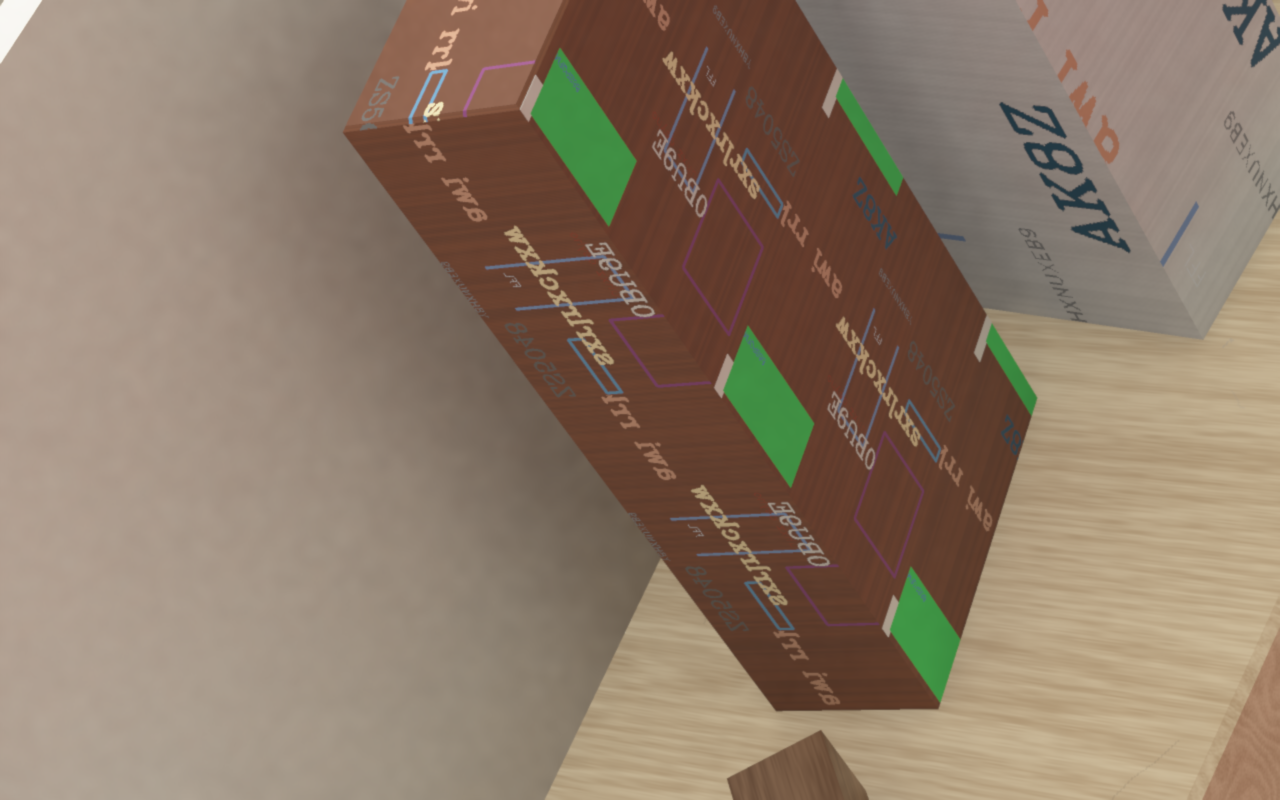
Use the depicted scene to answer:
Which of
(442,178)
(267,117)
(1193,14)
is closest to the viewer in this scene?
(442,178)

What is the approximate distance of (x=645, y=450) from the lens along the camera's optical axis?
691 mm

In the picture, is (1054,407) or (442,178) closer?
(442,178)

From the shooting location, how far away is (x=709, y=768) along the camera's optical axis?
29.69 inches

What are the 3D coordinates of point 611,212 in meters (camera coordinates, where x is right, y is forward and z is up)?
(-0.005, 0.641, 0.034)

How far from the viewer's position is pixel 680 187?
0.66m

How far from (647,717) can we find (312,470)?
0.356 ft

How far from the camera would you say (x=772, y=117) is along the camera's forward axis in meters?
0.69

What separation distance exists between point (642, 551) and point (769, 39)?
0.15 meters

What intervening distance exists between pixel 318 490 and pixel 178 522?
0.04 m

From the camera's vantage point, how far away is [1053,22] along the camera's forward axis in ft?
2.33

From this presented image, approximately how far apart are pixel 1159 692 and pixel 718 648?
111mm

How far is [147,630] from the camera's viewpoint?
67.2cm

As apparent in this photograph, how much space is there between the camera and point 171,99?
675 millimetres

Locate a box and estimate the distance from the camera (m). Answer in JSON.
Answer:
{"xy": [720, 314], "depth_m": 0.670}

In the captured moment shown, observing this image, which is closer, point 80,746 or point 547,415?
point 80,746

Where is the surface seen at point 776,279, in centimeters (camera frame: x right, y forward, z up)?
(2.7, 68.8, 2.4)

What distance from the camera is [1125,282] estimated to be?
0.77 m
